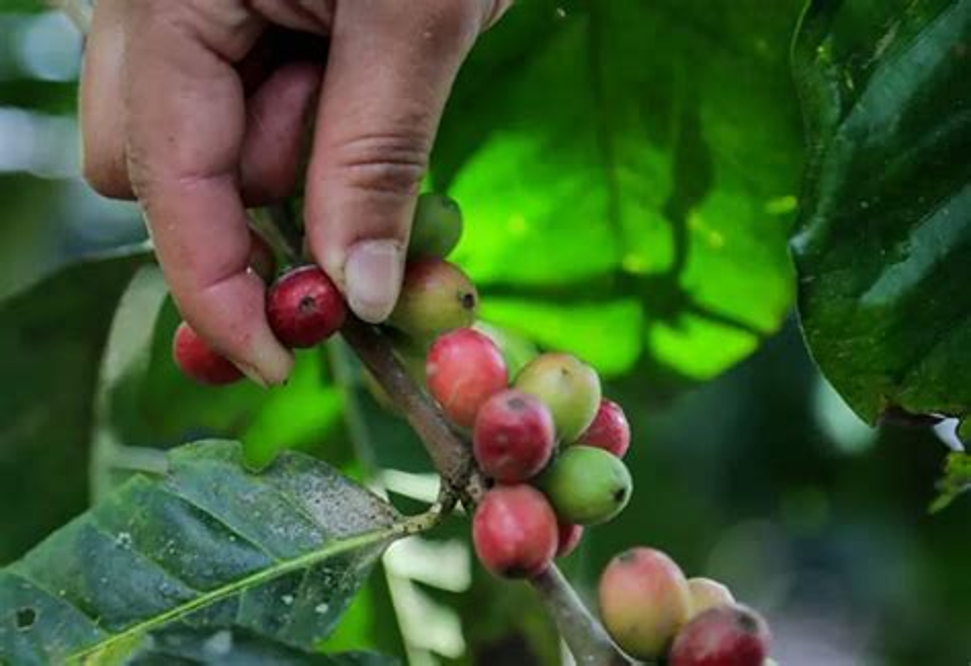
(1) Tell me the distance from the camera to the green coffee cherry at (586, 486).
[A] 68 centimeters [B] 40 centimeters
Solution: B
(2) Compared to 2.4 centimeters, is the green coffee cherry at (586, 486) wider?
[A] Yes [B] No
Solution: B
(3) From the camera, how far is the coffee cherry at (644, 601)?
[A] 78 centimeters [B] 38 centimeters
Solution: B
